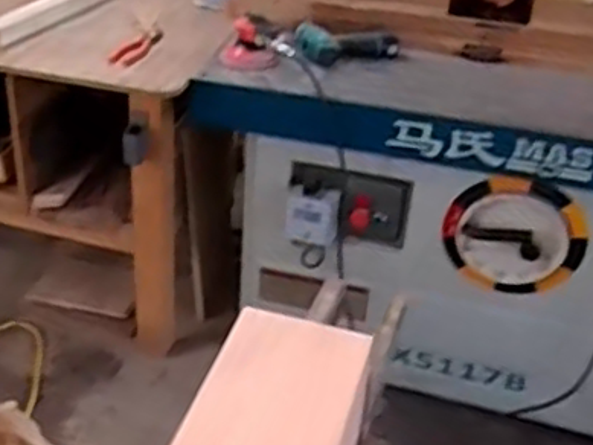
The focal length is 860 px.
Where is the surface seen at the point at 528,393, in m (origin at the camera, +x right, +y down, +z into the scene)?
(0.453, 0.340, 1.788)

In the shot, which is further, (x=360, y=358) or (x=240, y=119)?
(x=240, y=119)

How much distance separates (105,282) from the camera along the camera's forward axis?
212.5 centimetres

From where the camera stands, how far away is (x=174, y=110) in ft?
5.591

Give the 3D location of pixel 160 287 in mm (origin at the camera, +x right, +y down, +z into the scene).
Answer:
(-314, 150, 1967)

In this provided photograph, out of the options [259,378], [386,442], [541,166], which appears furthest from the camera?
[386,442]

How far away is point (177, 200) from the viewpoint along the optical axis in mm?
1957

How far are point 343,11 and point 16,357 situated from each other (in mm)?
1081

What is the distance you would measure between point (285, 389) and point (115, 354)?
1381 millimetres

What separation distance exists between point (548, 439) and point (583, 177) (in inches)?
22.67

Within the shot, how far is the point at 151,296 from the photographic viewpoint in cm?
198.2

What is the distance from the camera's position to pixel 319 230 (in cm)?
171.0

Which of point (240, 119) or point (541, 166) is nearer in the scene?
point (541, 166)

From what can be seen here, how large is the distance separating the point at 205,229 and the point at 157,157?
296 mm

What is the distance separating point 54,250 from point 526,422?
1.211m

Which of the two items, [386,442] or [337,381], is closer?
[337,381]

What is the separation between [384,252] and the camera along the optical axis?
174.4cm

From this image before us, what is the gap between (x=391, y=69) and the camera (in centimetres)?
169.2

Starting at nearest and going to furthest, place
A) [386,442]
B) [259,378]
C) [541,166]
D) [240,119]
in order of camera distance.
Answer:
1. [259,378]
2. [541,166]
3. [240,119]
4. [386,442]

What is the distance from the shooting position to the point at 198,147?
1891 millimetres

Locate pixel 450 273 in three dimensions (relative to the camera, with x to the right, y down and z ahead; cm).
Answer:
(29.6, 10.0, 174.1)

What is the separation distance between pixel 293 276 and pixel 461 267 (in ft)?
1.081

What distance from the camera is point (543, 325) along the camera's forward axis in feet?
5.670
